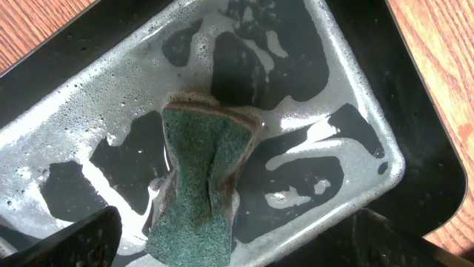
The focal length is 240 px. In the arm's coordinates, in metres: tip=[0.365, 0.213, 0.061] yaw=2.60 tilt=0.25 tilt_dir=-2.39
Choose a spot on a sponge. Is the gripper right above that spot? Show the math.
Sponge: pixel (209, 130)
Where the gripper would land: (231, 178)
Error right in the image: about -0.012 m
Error up in the image: about 0.029 m
Image right, in the arm's axes = (cos(yaw), sin(yaw)) = (cos(2.60), sin(2.60)) = (-0.857, 0.516)
Image up, in the arm's axes = (-sin(yaw), cos(yaw)) = (-0.516, -0.857)
Move = error right * image right + error up * image up = -0.012 * (-0.857, 0.516) + 0.029 * (-0.516, -0.857) = (-0.005, -0.031) m
Goal = tip + move = (0.365, 0.213) + (-0.005, -0.031) = (0.360, 0.182) m
Distance to move = sqrt((-0.005)^2 + (-0.031)^2) = 0.031 m
Lined up (within 0.02 m)? 0.031 >= 0.02, so no
